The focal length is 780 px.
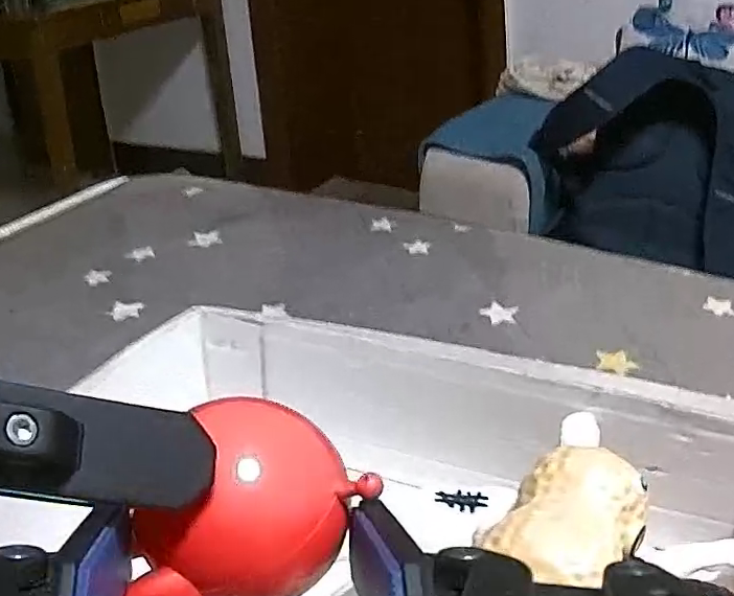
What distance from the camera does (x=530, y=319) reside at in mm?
464

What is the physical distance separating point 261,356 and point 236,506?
197 millimetres

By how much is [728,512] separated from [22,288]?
1.585ft

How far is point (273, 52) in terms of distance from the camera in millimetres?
2388

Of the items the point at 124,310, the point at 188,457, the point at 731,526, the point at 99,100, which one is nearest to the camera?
the point at 188,457

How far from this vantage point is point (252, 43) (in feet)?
7.94

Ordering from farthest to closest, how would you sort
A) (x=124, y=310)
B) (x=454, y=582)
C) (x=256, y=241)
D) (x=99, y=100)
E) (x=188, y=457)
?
(x=99, y=100)
(x=256, y=241)
(x=124, y=310)
(x=188, y=457)
(x=454, y=582)

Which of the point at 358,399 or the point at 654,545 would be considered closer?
the point at 654,545

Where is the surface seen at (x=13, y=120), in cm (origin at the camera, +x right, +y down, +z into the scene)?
(-179.6, -94.0, 364.6)

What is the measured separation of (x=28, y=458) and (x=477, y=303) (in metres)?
0.39

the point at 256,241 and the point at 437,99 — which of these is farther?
the point at 437,99

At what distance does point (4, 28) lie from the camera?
1921 mm

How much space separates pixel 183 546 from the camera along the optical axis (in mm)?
131

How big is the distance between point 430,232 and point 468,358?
0.30 metres

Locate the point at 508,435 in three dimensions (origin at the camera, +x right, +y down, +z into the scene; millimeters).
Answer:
(56, 52, 295)

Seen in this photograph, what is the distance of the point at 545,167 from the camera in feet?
4.03

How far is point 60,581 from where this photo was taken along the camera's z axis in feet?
0.30

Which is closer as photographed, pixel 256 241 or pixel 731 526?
pixel 731 526

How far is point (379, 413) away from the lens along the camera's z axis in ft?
1.04

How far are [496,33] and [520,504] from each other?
1.95 meters

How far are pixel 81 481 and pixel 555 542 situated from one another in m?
0.13

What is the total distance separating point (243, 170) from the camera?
8.747 feet

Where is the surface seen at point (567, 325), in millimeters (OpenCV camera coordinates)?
(120, 16, 456)
